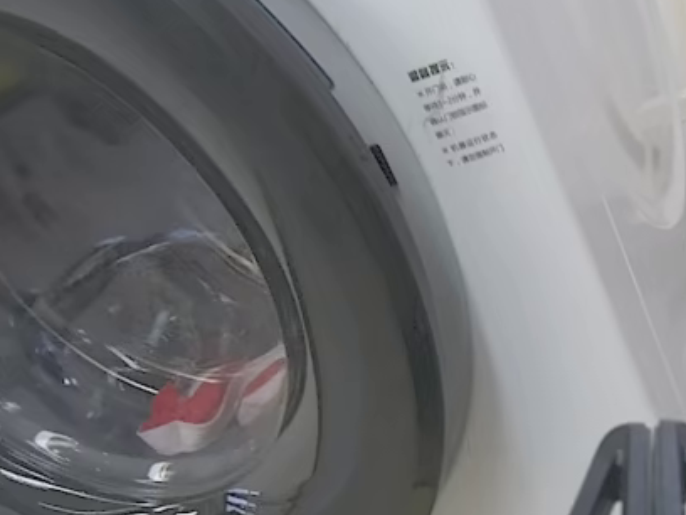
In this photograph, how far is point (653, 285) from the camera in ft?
1.40

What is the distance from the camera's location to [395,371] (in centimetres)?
37.3

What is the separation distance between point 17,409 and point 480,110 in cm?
38.1

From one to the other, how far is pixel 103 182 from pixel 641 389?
1.045 feet

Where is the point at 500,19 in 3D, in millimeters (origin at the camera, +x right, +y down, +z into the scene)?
(62, -96, 338)

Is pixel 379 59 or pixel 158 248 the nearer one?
pixel 379 59

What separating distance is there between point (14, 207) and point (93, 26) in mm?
211

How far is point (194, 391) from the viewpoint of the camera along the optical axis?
0.58 metres

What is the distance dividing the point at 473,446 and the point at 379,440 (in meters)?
0.06

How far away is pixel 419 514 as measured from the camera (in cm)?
40.7

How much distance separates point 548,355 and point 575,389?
0.073 feet

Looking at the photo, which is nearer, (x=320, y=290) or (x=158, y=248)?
(x=320, y=290)

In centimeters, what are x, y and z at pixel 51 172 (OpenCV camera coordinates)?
(-15.2, -4.5, 53.1)

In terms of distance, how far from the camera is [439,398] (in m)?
0.37

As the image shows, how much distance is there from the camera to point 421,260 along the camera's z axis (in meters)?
0.35

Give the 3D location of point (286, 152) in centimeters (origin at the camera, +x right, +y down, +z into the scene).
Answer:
(-1.9, -4.1, 35.0)

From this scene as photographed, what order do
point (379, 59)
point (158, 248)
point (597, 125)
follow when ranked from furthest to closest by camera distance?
1. point (158, 248)
2. point (597, 125)
3. point (379, 59)

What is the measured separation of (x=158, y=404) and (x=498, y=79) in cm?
35.2

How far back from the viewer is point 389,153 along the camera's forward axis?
0.35 m

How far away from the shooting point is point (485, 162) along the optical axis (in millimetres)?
358

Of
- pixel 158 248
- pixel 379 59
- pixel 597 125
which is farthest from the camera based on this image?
pixel 158 248

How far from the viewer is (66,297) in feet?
1.99
